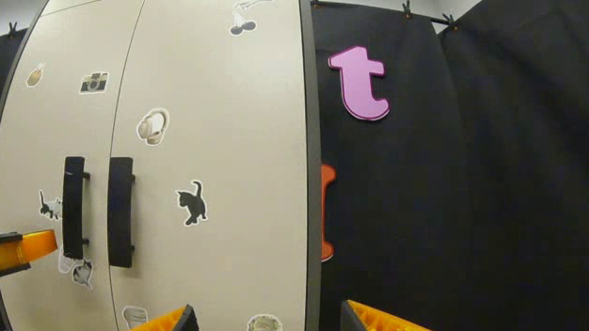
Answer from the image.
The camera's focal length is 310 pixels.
Q1. closer to camera: the shoe cabinet @ <187, 196> or the spot at <489, 123>?
A1. That would be the shoe cabinet @ <187, 196>.

Q2. Any idea how far the spot at <180, 155> is from the shoe cabinet @ <187, 196>?
A2. I get 5.6 centimeters.

Q3. Find out if the spot at <294, 187> is farther than 50 centimeters from the camera
A3. No

